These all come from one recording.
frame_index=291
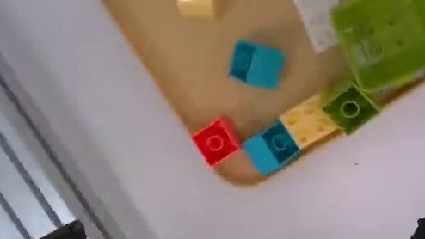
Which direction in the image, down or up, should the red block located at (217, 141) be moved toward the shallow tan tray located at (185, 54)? Up
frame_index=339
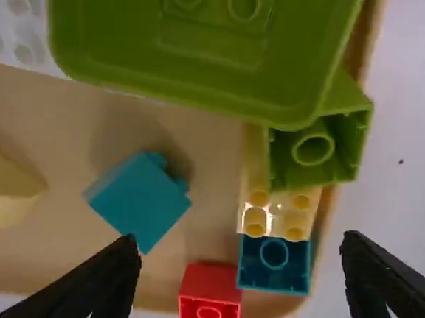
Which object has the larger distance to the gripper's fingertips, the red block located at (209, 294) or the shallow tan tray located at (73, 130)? The shallow tan tray
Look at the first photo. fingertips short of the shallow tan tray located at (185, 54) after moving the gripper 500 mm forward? Nope
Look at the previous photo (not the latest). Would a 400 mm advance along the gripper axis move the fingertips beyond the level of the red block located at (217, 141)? Yep
